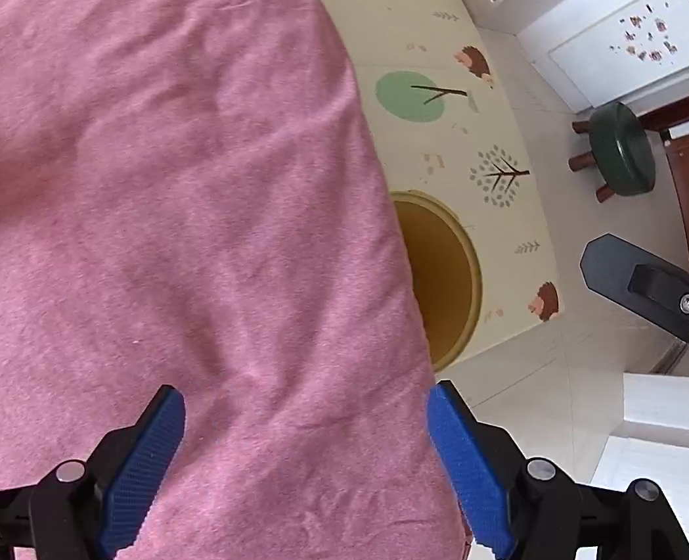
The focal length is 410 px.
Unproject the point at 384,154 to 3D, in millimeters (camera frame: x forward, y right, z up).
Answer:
(918, 98, 295)

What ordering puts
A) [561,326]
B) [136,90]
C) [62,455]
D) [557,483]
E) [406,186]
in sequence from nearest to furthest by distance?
[557,483]
[62,455]
[136,90]
[406,186]
[561,326]

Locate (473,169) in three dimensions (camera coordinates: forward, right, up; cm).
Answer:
(102.7, 35.3, 29.7)

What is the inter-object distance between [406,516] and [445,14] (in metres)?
1.343

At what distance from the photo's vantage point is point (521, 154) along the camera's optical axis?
112.1 cm

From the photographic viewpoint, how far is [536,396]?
1086mm

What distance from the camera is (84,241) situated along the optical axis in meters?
0.207

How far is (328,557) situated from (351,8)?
45.97 inches

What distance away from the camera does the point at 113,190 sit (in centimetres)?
21.8

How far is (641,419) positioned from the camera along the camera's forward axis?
1.241m

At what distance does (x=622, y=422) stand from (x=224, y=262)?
5.765ft

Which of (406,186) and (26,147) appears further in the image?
(406,186)

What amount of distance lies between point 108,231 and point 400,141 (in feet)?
2.750

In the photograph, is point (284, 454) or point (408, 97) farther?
point (408, 97)

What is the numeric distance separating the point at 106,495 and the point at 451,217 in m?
0.631

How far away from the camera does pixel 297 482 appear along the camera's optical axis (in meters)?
0.240

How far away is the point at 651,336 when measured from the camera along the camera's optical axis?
1467mm

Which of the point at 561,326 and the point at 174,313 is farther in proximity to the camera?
the point at 561,326

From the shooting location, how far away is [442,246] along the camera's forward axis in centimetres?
69.0

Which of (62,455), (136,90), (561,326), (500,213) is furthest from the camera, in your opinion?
(561,326)

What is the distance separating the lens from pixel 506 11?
106.7cm

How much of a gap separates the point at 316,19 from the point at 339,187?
16.4 cm

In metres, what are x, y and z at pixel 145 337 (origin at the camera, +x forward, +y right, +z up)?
(0.218, -0.118, -0.034)
